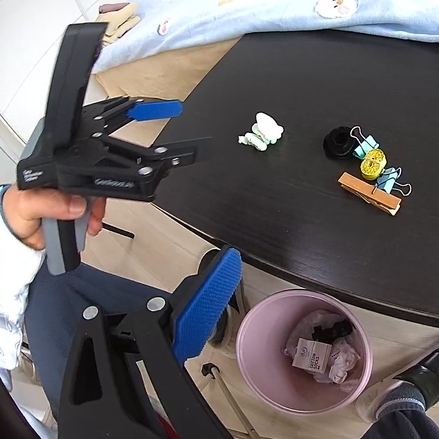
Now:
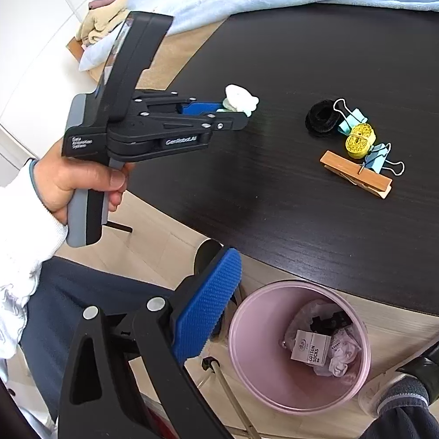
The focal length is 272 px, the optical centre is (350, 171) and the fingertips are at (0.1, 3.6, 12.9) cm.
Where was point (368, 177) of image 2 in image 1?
[380, 197]
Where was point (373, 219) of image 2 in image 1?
[383, 233]
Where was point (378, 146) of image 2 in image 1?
[389, 170]
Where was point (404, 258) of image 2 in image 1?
[411, 266]
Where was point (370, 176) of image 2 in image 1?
[382, 195]
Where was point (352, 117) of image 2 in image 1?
[366, 143]
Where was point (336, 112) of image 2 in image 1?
[352, 138]
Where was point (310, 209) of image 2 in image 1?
[327, 223]
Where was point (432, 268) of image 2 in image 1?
[434, 275]
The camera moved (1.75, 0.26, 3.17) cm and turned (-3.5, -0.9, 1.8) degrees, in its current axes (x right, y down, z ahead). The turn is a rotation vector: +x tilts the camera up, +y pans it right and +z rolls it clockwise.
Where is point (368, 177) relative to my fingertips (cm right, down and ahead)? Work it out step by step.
In image 1: (380, 197)
Lens distortion: small
Without the rotation = (380, 197) rotated by (3.5, 0.9, -1.8) degrees = (385, 179)
Parallax in x = 385 − 368 = 17 px
Pixels from centre = 385 − 350 = 35 px
Depth = (focal length × move right − pixels from centre × move ahead) ÷ parallax = (272 × 1.75 − 35 × 3.17) ÷ 17 = (476 − 110.95) ÷ 17 = 365.05 ÷ 17 = 21.5 cm
Right of the camera = (x − centre x) × depth ÷ focal length = (368 − 350) × 21.5 ÷ 272 = 1.4 cm
Down from the camera = (y − centre y) × depth ÷ focal length = (177 − 171) × 21.5 ÷ 272 = 0.5 cm
From the fingertips = (right, down, depth) − fingertips = (1.4, 0.5, 21.5) − (0.1, 3.6, 12.9) = (1.3, -3.1, 8.6) cm
Would closing now pinch that exact spot? no
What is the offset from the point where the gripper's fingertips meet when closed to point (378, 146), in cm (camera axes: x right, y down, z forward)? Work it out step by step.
In image 1: (389, 170)
Lens distortion: small
Without the rotation = (389, 170) rotated by (3.5, 0.9, -1.8) degrees = (393, 152)
Parallax in x = 393 − 378 = 15 px
Pixels from centre = 393 − 350 = 43 px
Depth = (focal length × move right − pixels from centre × move ahead) ÷ parallax = (272 × 1.75 − 43 × 3.17) ÷ 15 = (476 − 136.31) ÷ 15 = 339.69 ÷ 15 = 22.6 cm
Right of the camera = (x − centre x) × depth ÷ focal length = (378 − 350) × 22.6 ÷ 272 = 2.3 cm
Down from the camera = (y − centre y) × depth ÷ focal length = (146 − 171) × 22.6 ÷ 272 = -2.1 cm
From the fingertips = (right, down, depth) − fingertips = (2.3, -2.1, 22.6) − (0.1, 3.6, 12.9) = (2.2, -5.7, 9.7) cm
Would closing now pinch that exact spot? no
